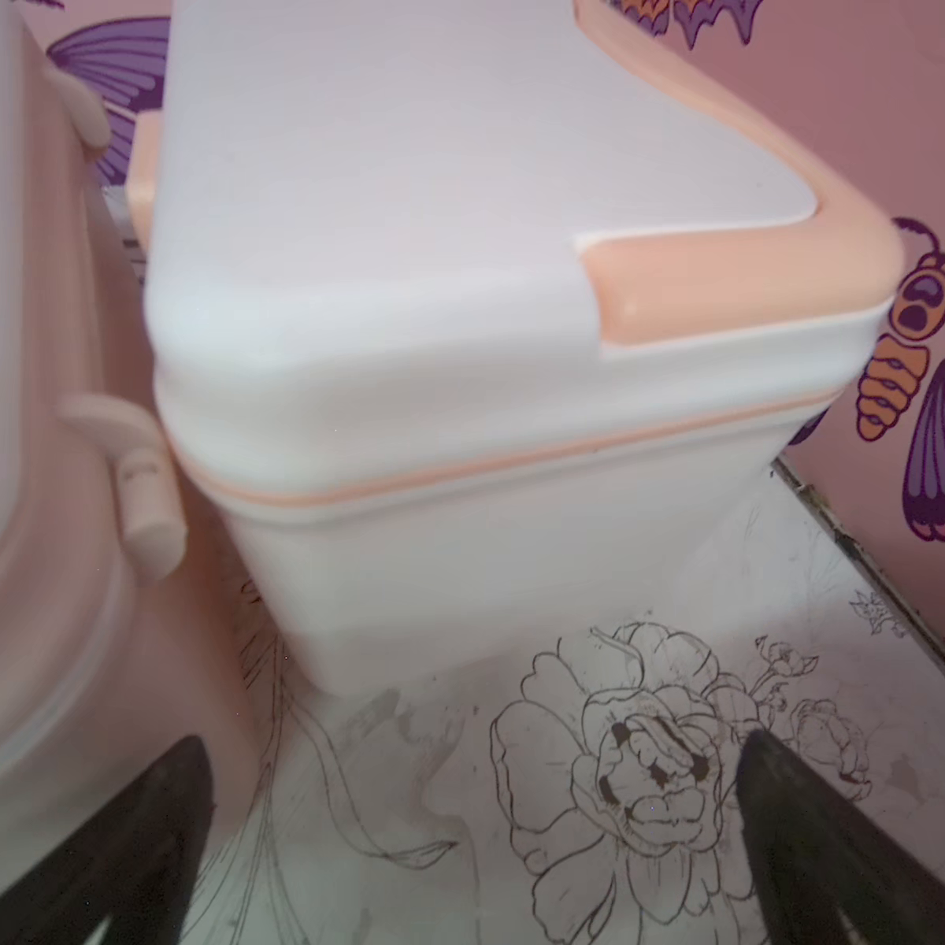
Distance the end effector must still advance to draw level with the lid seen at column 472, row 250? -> 33 millimetres
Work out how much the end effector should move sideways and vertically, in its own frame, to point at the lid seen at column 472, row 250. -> Left 1 millimetre, up 78 millimetres
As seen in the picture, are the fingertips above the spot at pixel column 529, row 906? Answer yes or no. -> Yes
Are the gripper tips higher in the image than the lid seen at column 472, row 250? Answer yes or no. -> No
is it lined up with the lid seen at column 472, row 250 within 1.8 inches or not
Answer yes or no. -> No
